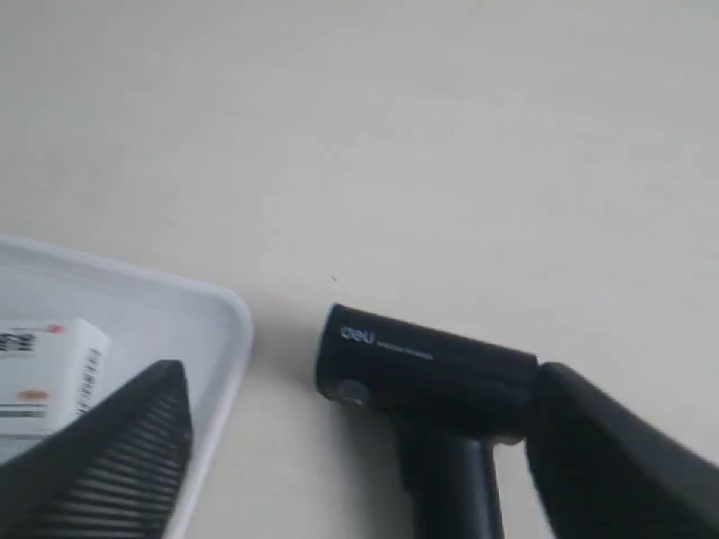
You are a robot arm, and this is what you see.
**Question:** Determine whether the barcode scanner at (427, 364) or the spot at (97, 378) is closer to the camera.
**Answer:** The barcode scanner at (427, 364).

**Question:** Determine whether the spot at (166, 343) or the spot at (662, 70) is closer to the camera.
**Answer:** The spot at (166, 343).

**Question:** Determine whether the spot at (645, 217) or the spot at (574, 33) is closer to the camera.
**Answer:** The spot at (645, 217).

